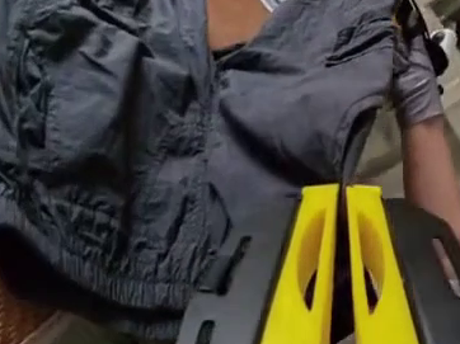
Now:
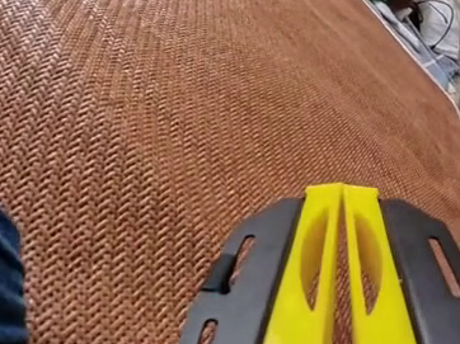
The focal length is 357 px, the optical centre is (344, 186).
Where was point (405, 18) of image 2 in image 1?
out of view
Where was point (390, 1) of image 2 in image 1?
out of view
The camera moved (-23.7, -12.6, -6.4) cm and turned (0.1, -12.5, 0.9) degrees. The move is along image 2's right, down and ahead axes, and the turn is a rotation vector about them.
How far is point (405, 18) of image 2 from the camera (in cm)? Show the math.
Match in image 1: out of view, so can't triangulate
Depth ≈ 137.1 cm
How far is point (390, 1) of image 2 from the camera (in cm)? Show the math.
Match in image 1: out of view, so can't triangulate
Depth ≈ 128.3 cm
